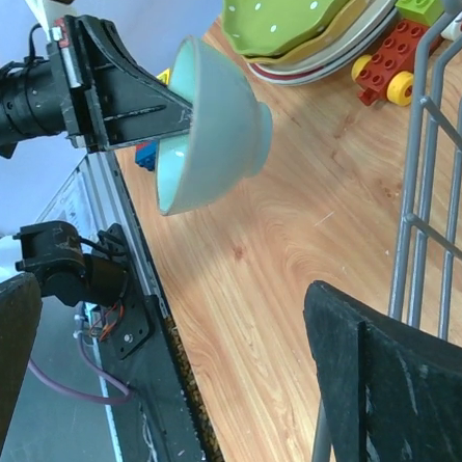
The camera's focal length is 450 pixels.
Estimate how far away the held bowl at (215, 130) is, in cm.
27.7
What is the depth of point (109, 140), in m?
0.345
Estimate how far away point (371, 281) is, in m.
0.370
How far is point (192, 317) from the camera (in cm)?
50.7
